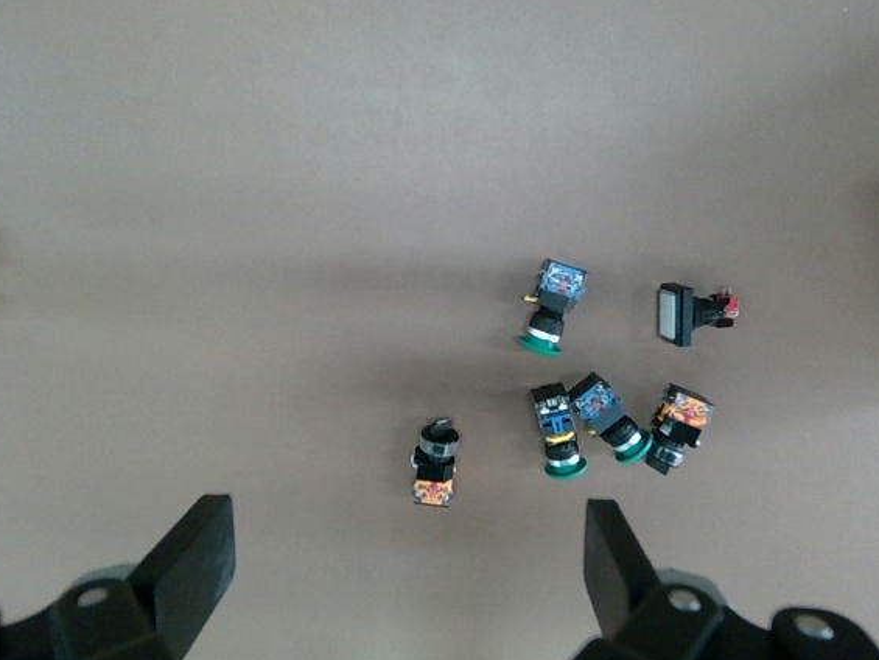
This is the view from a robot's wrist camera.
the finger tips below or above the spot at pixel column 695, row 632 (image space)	above
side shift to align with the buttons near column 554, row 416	right 0.101 meters
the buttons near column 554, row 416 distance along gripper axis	0.351 meters
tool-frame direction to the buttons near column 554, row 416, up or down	down
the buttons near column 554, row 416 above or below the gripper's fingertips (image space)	above
